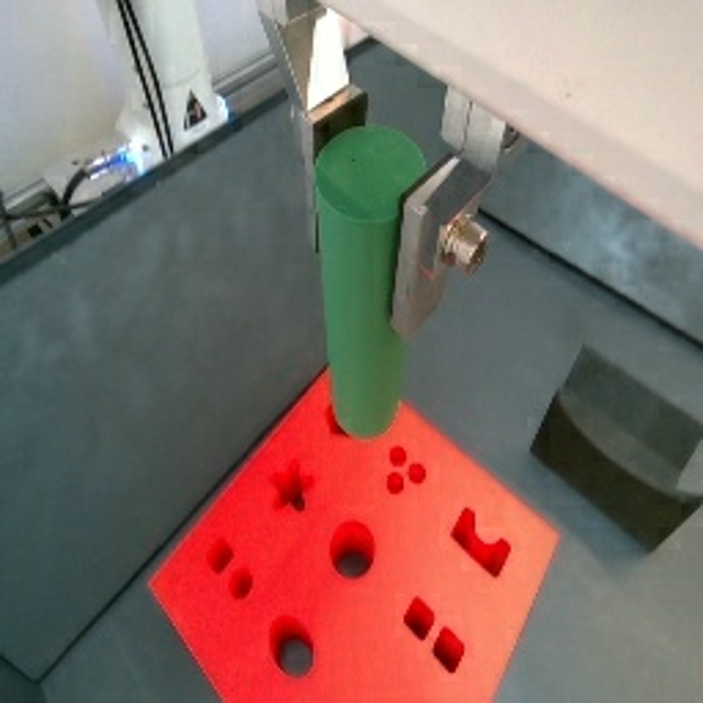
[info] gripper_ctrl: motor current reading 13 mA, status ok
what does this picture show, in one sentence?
it shows a gripper holding a green cylinder over a red board full of shaped holes.
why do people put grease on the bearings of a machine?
grease cuts down friction and wear so the parts turn smoothly.
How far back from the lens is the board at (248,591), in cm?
34.4 cm
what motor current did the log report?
13 mA
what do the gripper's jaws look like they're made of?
they look like they're made of bare metal.
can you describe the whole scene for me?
a gripper is holding a green cylinder upright above a red board with holes of different shapes cut into it. the board sits on a grey surface with low grey walls around it, and a dark block with a curved face lies to the right. part of a white machine with cables shows in the top left.
